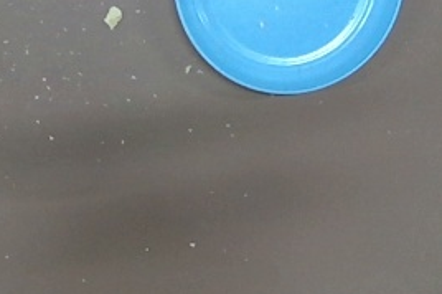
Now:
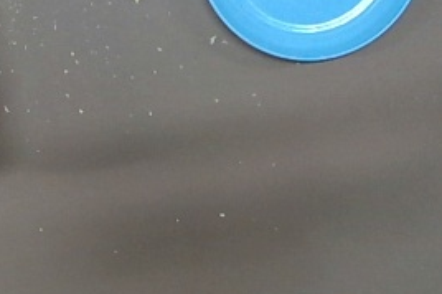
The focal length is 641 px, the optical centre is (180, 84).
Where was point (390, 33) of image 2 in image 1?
[364, 68]
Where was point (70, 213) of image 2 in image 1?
[37, 241]
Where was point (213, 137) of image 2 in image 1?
[185, 167]
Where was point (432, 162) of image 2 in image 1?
[403, 196]
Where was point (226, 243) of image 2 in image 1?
[196, 273]
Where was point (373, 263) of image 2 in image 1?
out of view
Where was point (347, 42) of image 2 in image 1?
[322, 75]
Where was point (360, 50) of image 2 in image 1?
[335, 83]
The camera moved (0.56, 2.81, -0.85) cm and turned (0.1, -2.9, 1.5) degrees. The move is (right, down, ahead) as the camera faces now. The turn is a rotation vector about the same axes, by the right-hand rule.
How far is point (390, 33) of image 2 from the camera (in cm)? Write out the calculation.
Match in image 1: (364, 68)
Lens distortion: small
With the camera's turn undone = (364, 68) rotated by (-0.1, 2.9, -1.5) degrees = (399, 64)
Shift in y = 64 − 33 = 31 px
Pixels from centre = 64 − 84 = -20 px
Depth = (focal length × move down − pixels from centre × move ahead) ÷ shift = (641 × 2.81 − (-20) × (-0.85)) ÷ 31 = (1801.21 − 17) ÷ 31 = 1784.21 ÷ 31 = 57.6 cm
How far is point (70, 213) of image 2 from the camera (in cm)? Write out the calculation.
Match in image 1: (37, 241)
Lens distortion: small
With the camera's turn undone = (37, 241) rotated by (-0.1, 2.9, -1.5) degrees = (75, 244)
Shift in y = 244 − 213 = 31 px
Pixels from centre = 244 − 84 = 160 px
Depth = (focal length × move down − pixels from centre × move ahead) ÷ shift = (641 × 2.81 − 160 × (-0.85)) ÷ 31 = (1801.21 − (-136)) ÷ 31 = 1937.21 ÷ 31 = 62.5 cm
